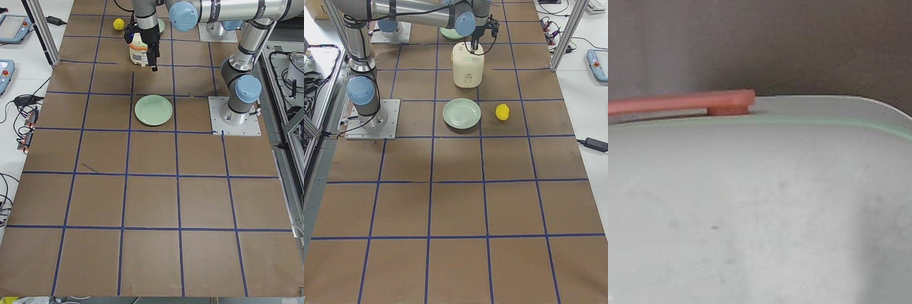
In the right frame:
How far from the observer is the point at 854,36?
32.8cm

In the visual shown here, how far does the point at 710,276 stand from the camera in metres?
0.167

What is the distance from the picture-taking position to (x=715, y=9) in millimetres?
339

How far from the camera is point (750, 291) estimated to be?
165mm

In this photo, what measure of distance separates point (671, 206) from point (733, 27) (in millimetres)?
191

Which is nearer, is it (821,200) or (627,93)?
(821,200)

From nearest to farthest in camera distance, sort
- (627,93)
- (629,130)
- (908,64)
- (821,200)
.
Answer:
(821,200) < (629,130) < (908,64) < (627,93)

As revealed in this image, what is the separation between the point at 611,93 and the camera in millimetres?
358

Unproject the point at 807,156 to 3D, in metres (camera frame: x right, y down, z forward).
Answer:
(0.013, 0.001, 0.164)

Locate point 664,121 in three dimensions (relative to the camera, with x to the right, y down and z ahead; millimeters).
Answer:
(-30, -9, 193)

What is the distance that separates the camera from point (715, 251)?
16.6cm

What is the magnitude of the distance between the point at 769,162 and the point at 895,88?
0.599 ft

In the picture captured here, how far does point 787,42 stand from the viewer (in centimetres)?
33.5

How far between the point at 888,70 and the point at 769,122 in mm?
168

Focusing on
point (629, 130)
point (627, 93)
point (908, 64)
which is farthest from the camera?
point (627, 93)

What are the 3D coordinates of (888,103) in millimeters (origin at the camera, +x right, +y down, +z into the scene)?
(71, -27, 331)

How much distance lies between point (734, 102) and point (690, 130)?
30 millimetres

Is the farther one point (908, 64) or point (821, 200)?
point (908, 64)

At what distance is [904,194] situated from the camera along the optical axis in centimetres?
15.9

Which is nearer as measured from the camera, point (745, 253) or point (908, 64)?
point (745, 253)

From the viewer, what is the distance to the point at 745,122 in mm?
180

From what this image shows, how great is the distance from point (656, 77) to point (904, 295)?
0.755 ft
